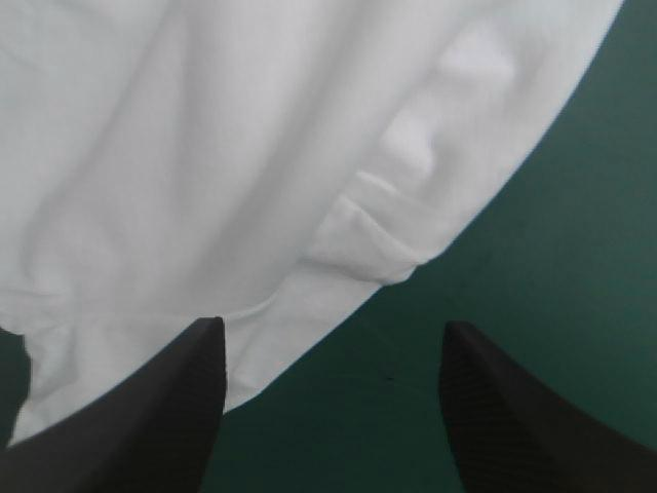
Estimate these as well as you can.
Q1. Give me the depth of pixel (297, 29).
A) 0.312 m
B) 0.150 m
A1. B

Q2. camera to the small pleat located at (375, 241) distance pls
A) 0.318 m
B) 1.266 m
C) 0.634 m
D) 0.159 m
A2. D

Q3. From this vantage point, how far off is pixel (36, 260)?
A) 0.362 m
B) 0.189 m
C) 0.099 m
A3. B

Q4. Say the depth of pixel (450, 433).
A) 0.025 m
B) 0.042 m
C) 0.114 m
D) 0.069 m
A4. C

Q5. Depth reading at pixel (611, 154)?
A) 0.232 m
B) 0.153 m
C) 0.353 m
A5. B

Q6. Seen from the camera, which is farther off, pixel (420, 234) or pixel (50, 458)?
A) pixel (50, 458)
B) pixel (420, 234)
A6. B

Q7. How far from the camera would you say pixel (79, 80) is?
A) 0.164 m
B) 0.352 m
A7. A

